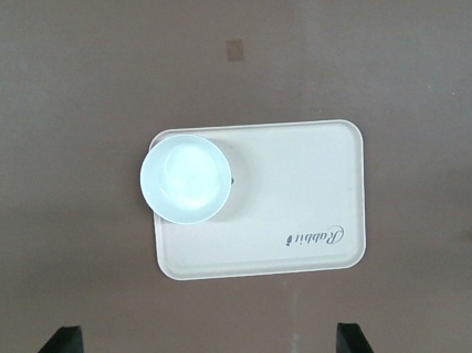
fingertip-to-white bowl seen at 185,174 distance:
18 inches
